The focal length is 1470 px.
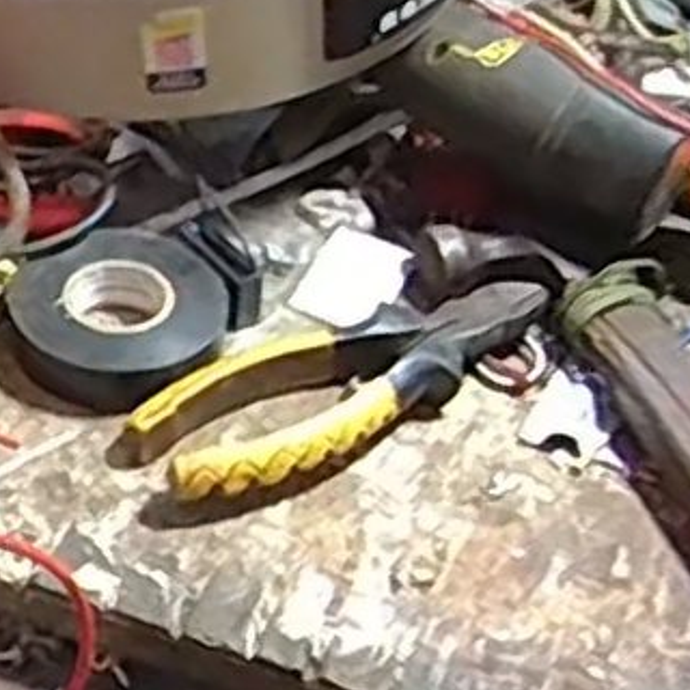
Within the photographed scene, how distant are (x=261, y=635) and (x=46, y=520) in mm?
77

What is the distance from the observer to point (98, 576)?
0.427 m

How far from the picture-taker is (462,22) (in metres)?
0.556

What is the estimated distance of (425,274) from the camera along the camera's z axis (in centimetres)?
54.8

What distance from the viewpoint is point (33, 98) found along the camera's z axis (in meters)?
0.513

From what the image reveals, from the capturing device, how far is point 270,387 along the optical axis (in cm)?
49.2

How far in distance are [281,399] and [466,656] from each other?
113 millimetres

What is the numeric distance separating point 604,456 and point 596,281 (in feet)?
0.227

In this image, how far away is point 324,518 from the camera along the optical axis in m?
0.460

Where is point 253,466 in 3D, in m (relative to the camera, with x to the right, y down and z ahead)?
(-0.028, 0.037, 0.447)

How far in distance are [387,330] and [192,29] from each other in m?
0.120

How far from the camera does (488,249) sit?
544 millimetres

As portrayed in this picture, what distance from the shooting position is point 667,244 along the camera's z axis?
0.565 m

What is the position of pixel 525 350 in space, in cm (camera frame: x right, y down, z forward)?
(6.3, 0.2, 53.3)

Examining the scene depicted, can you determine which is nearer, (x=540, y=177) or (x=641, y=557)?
(x=641, y=557)

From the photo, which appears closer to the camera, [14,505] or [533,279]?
[14,505]

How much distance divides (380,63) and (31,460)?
190mm

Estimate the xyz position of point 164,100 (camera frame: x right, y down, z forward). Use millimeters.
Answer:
(-61, -83, 501)

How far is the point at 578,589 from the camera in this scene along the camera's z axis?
1.491ft

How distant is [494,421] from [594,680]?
0.106 m

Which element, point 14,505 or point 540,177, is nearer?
point 14,505
